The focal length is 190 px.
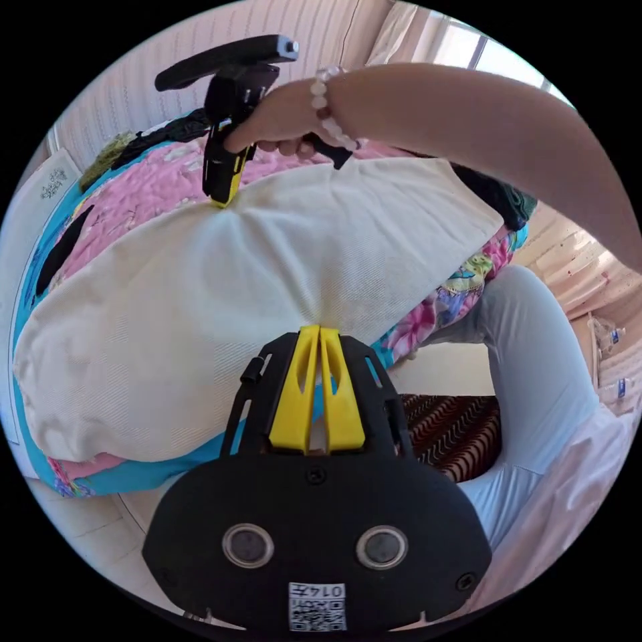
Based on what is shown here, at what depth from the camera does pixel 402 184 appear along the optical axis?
0.275 meters

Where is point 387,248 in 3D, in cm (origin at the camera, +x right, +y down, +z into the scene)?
(7.5, -9.4, 20.4)

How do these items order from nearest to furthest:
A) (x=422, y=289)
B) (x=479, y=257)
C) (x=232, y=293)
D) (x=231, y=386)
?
1. (x=231, y=386)
2. (x=232, y=293)
3. (x=422, y=289)
4. (x=479, y=257)

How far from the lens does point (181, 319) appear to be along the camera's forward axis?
0.132 metres

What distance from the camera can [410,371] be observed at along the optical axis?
79.1cm

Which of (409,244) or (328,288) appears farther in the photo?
(409,244)

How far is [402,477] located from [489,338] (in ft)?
1.451

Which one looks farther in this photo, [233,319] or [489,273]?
[489,273]

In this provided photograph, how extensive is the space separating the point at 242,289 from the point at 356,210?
0.179 m

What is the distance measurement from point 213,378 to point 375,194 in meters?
0.321

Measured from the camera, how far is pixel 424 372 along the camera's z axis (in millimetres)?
796

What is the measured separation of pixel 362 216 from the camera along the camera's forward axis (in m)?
0.218

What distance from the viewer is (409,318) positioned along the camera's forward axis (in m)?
0.248

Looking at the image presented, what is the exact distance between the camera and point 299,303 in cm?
16.4

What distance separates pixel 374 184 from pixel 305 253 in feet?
0.682

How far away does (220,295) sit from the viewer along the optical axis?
152 mm

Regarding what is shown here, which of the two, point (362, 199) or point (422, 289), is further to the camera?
point (362, 199)

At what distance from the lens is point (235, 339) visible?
0.139 metres

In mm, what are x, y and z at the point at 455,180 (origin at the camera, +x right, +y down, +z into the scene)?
(345, -386, 330)

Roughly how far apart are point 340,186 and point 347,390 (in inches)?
11.23

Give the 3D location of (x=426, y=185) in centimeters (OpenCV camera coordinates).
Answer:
(21.6, -29.9, 29.4)

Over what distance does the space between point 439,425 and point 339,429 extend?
1.398 feet

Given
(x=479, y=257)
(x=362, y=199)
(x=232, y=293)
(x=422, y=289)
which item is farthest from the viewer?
(x=479, y=257)
